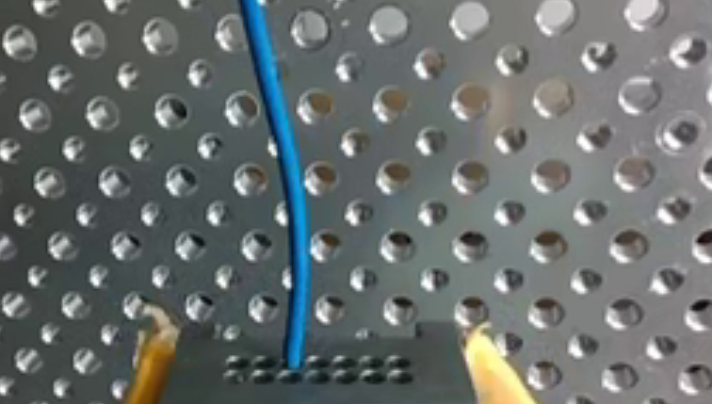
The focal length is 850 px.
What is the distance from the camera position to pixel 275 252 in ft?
0.794

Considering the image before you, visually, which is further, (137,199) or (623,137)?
(137,199)

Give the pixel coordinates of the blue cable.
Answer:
(281,142)

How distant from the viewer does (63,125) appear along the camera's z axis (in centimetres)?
23.6

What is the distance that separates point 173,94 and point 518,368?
0.124 metres

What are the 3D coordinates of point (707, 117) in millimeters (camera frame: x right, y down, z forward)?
(85, -20, 215)

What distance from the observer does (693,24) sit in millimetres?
208

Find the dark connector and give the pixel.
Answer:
(315, 399)

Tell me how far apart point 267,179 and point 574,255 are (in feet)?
0.281

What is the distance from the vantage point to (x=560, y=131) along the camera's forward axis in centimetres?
22.0

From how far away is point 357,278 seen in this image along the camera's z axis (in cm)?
24.4

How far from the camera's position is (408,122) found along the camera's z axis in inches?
8.81

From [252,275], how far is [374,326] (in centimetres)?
3.8

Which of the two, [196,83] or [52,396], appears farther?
[52,396]

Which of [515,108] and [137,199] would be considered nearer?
[515,108]

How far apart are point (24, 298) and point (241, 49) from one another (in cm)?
10.8

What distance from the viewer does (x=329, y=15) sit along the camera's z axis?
0.217 metres

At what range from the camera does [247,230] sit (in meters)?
0.240

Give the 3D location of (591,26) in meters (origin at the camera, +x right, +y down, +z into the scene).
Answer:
(0.056, -0.042, 0.211)
